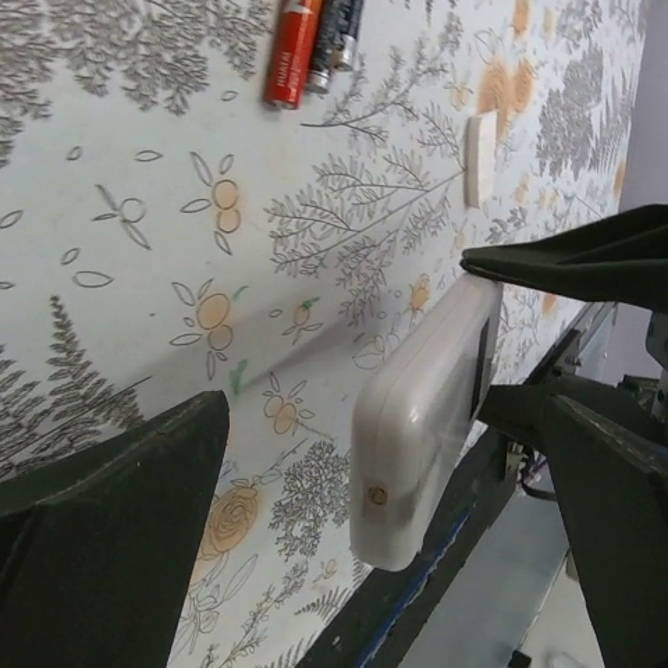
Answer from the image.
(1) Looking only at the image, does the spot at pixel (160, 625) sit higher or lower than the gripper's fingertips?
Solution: lower
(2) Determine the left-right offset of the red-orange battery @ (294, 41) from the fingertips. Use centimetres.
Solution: 2.8 left
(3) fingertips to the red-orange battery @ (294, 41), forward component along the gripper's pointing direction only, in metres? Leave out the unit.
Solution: 0.093
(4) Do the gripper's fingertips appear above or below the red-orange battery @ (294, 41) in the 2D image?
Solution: below
